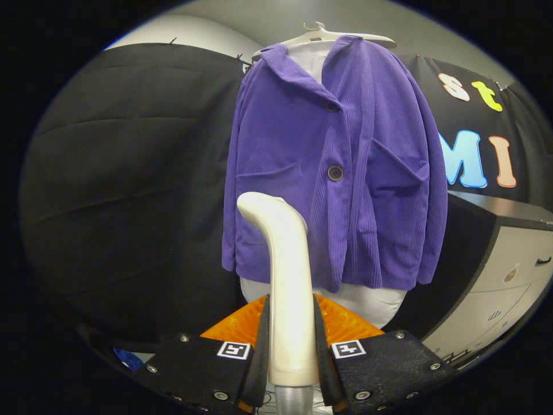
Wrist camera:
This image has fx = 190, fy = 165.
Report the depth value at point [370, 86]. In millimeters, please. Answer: approx. 209 millimeters
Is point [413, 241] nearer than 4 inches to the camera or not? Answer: no
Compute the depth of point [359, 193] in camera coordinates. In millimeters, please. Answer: approx. 223 millimeters
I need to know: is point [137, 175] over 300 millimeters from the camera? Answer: yes
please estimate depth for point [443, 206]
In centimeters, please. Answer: approx. 20.4 centimeters
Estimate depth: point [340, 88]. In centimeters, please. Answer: approx. 23.8 centimeters
